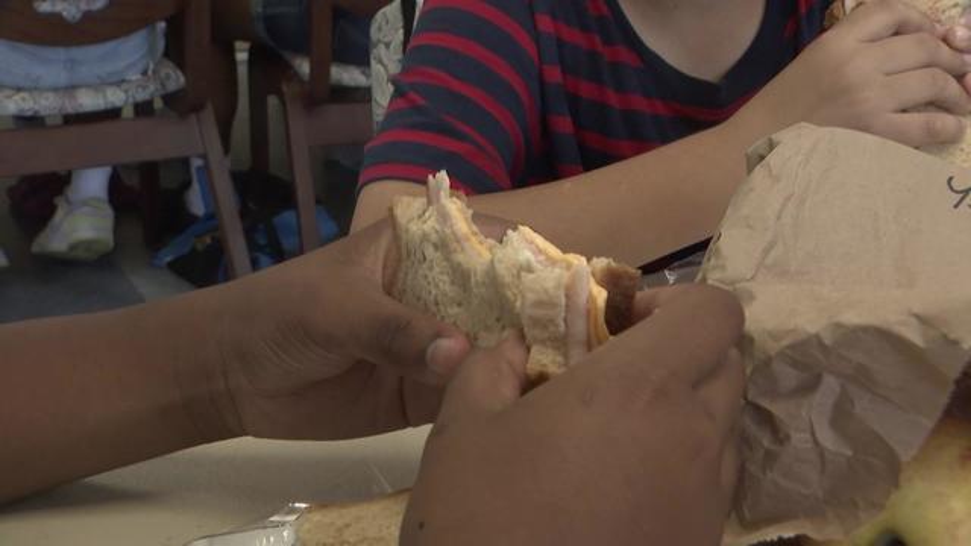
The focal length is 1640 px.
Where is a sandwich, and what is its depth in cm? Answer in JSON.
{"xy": [507, 281], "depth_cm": 69.0}
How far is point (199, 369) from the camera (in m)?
0.881
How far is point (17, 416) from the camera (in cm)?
88.0
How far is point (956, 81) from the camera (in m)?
1.021
